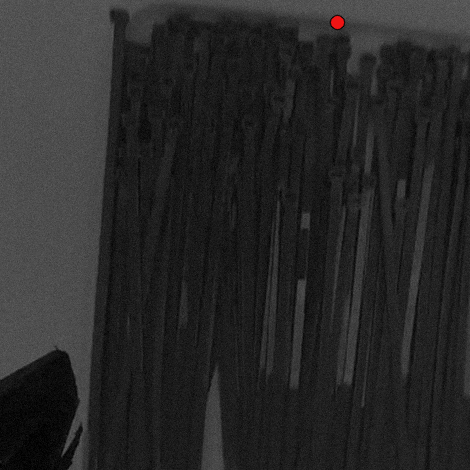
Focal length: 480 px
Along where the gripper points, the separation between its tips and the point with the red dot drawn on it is 23 cm.
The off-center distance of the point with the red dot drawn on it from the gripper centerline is 2 cm to the right.
